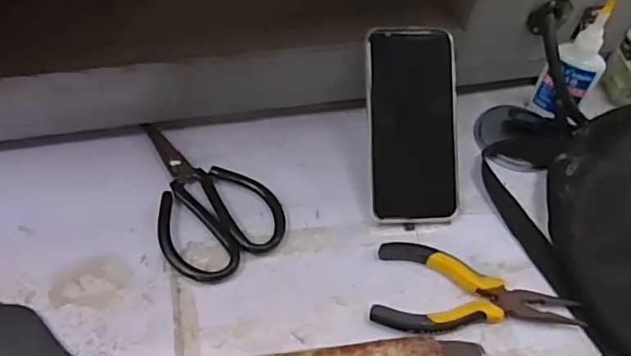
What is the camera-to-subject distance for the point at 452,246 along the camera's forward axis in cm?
45.0

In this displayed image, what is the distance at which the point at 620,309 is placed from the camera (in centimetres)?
40.8

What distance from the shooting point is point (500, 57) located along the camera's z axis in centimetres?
50.9

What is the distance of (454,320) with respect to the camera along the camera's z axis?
1.302 feet

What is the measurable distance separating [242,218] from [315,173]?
0.081 metres

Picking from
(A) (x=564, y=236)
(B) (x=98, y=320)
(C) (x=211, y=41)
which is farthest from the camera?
(C) (x=211, y=41)

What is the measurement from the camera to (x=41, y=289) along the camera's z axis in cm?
41.2

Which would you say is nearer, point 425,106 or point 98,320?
point 98,320

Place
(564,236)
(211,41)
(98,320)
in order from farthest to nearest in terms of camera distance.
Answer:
(211,41) > (564,236) > (98,320)

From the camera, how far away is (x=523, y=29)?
0.494 metres

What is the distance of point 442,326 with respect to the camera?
1.306 ft

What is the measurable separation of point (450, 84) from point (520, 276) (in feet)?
0.553

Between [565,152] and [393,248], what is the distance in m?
0.184

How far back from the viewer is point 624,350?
401mm

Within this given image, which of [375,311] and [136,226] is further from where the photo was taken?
[136,226]

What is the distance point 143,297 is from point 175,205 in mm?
83

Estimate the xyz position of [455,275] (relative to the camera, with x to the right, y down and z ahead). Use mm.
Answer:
(110, 76, 424)

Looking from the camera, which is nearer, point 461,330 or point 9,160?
point 461,330

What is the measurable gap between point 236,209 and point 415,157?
0.159 m

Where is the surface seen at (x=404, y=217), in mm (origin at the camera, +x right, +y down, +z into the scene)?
(76, 34, 463)

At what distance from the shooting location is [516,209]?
475mm

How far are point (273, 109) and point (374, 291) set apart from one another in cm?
20.8

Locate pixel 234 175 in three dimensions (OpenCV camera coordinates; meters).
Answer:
(-0.071, -0.002, 0.477)
